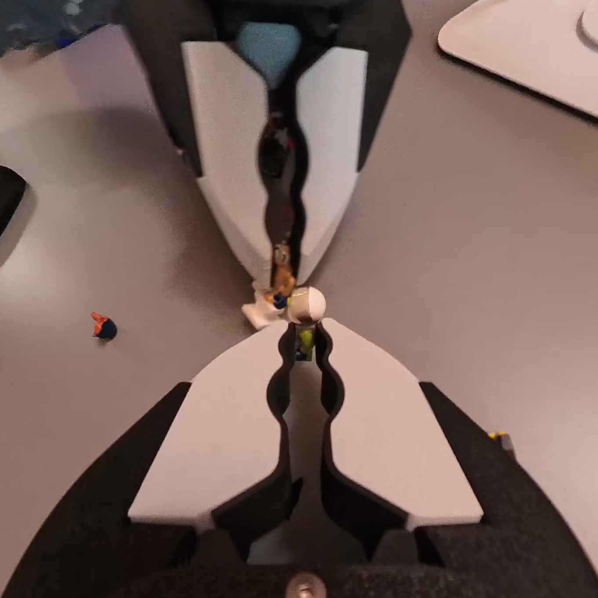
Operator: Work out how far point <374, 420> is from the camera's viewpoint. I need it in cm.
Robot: 8.0 centimetres
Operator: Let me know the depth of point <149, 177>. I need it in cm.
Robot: 30.7 centimetres
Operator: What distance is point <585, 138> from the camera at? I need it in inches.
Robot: 7.9 inches
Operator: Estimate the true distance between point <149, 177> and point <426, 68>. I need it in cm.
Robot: 22.3 centimetres
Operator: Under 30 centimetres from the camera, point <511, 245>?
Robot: yes
